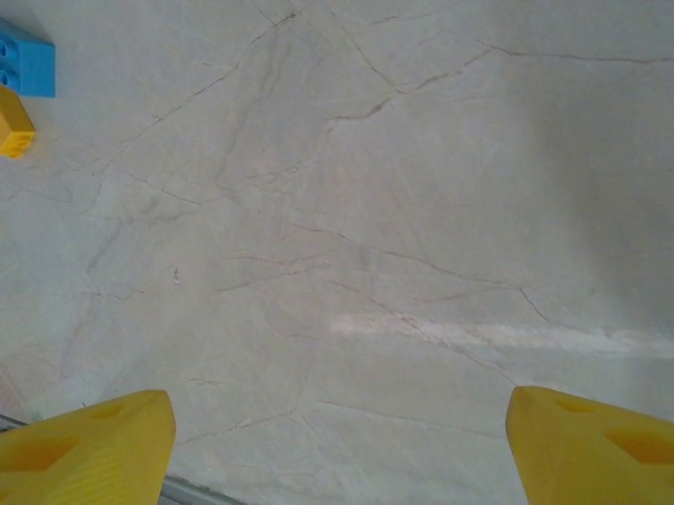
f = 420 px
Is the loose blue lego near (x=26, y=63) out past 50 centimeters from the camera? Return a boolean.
false
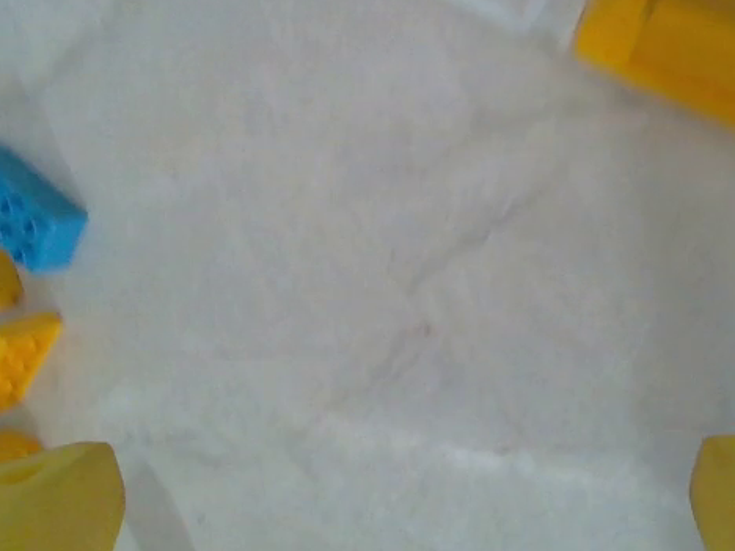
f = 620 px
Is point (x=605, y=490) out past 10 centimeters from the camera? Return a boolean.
true
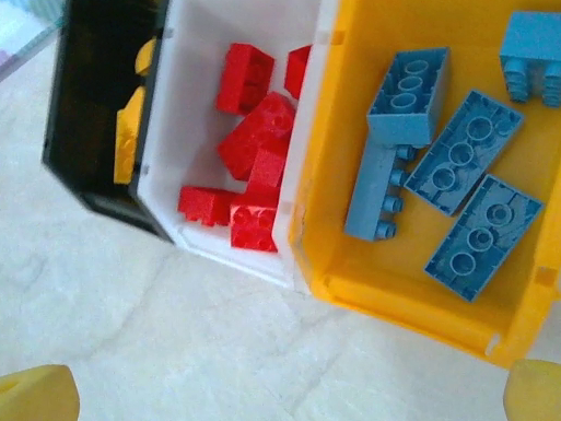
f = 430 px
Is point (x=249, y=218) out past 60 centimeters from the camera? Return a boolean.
false
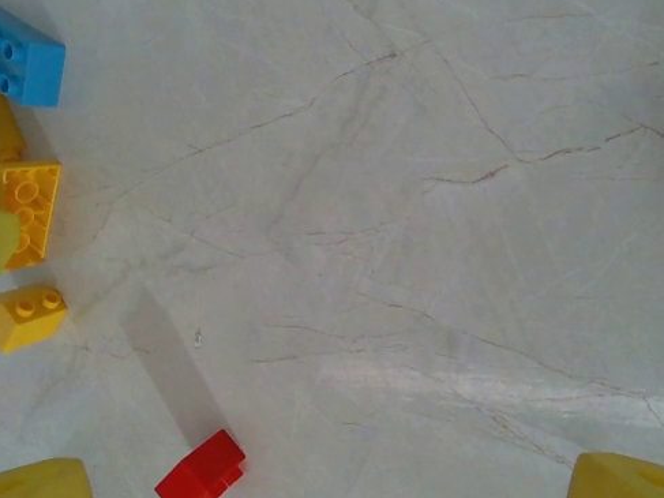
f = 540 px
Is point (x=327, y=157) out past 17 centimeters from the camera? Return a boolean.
true
